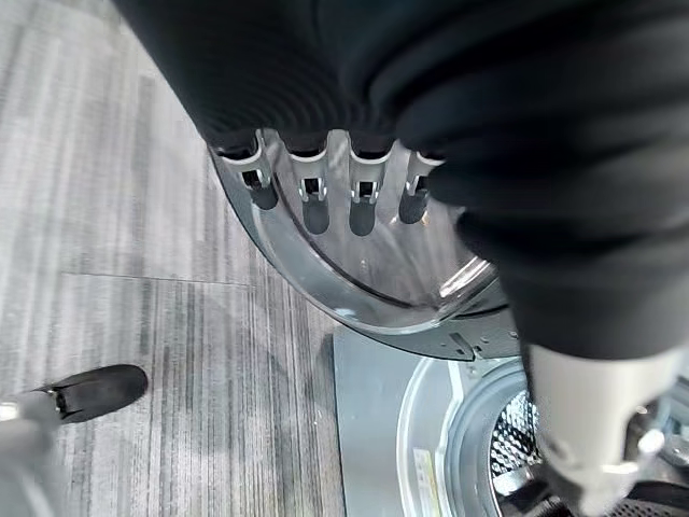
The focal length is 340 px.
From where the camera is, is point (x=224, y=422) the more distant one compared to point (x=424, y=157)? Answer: Yes
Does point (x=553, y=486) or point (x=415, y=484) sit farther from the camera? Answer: point (x=415, y=484)
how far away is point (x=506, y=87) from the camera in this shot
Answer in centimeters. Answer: 5.2
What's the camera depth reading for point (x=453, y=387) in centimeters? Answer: 46.3
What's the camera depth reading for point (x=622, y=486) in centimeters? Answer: 7.4
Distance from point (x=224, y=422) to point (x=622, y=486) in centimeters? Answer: 62.2
